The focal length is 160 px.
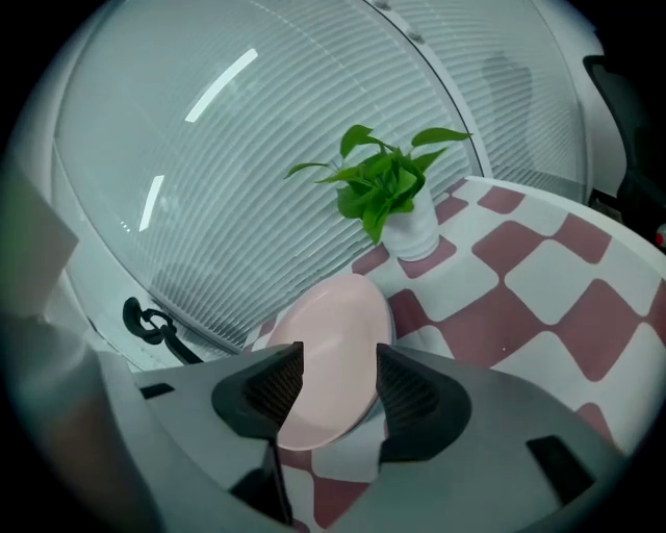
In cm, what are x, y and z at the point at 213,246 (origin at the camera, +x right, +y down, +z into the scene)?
(-32.4, -5.3, 36.0)

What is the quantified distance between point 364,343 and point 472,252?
183 mm

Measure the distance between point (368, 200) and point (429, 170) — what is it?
9.64 inches

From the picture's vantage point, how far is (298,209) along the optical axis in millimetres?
331

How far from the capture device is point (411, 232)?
18.8cm

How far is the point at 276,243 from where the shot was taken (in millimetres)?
368

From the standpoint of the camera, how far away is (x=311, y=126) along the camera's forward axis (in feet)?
0.81

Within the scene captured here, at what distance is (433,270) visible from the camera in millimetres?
197

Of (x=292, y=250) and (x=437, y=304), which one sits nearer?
(x=437, y=304)

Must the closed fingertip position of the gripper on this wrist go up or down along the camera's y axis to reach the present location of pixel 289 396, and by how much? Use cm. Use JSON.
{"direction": "down", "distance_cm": 3.2}

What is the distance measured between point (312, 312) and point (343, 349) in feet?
0.32

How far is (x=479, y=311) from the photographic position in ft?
0.40

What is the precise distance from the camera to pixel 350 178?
17.6 cm

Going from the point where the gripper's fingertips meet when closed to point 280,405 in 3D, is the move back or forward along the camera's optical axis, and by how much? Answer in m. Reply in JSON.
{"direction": "back", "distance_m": 0.034}

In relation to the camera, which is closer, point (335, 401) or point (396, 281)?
point (335, 401)

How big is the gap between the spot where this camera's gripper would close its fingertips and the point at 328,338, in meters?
0.14

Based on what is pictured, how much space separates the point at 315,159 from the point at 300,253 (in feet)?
0.71

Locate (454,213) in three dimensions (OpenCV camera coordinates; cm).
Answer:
(21.2, -9.2, 23.3)

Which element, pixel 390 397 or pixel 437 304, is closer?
pixel 390 397

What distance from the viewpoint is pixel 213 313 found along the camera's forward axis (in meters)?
0.49

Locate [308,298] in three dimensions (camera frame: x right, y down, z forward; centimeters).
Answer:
(-4.9, 6.1, 29.0)

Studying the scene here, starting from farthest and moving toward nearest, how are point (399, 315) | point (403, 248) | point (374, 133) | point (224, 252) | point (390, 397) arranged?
point (224, 252), point (374, 133), point (403, 248), point (399, 315), point (390, 397)

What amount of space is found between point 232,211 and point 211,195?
0.219ft

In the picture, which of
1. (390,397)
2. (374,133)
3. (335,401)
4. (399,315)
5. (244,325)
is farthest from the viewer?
(244,325)

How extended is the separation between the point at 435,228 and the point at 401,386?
206 millimetres

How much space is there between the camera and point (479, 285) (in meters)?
0.14

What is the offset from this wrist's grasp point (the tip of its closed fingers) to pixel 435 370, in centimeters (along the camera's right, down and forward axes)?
(5.5, -0.3, -4.7)
